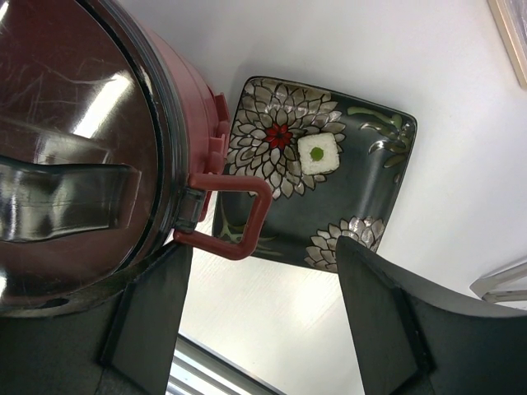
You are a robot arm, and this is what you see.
If the black square flower-patterned plate at (348, 201) were picked up and set down at the red side handle, which way would it have moved across the image: left or right?
=> Left
Would a 80mm forward shift leave the gripper's fingertips short of the black square flower-patterned plate at (348, 201)? Reply YES or NO.
=> YES
Okay, so there's the red side handle. Is the black square flower-patterned plate at (348, 201) closer to the camera than that, or farther?
=> Farther
In terms of distance from the camera, is the small white square closer or farther than the red side handle?
=> Farther
